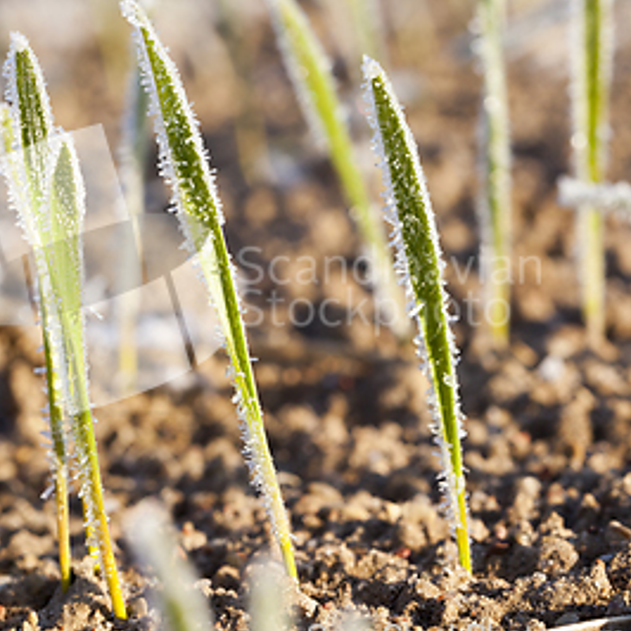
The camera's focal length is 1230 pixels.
The green wheat sprout at pixel (55,285) is how far from the camera? 167 millimetres
Could you work out the distance between the green wheat sprout at pixel (55,285) and the spot at pixel (411,406)? 98 millimetres
depth of the spot at pixel (375,542) 191 millimetres
The spot at pixel (171,148) and the spot at pixel (596,20): which one is nearer to the camera? The spot at pixel (171,148)
What's the camera depth reading for the spot at pixel (411,406)? 240 millimetres
